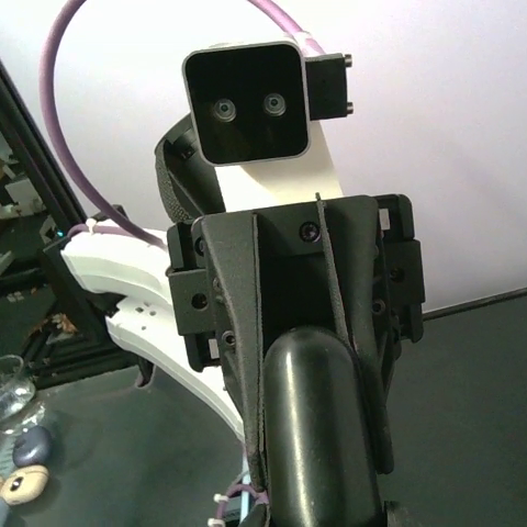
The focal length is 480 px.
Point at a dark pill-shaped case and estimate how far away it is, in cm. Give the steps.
Pixel: (317, 438)
Endpoints: (263, 432), (365, 425)
Size in pixels = √((365 − 263)² + (432 − 425)²) = 102 px
Real size ≈ 2.4 cm
Distance from the camera = focal length × real size / size in pixels = 480 × 2.4 / 102 = 11.3 cm
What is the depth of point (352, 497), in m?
0.10
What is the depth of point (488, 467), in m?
0.49
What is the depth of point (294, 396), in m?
0.11
